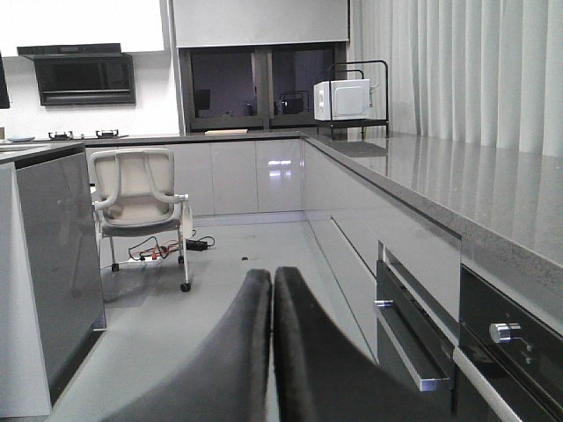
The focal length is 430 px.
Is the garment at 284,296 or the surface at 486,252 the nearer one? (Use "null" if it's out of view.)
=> null
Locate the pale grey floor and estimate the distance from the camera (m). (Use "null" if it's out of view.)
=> 221,291, 2.53 m
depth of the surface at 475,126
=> Roughly 2.03 m.
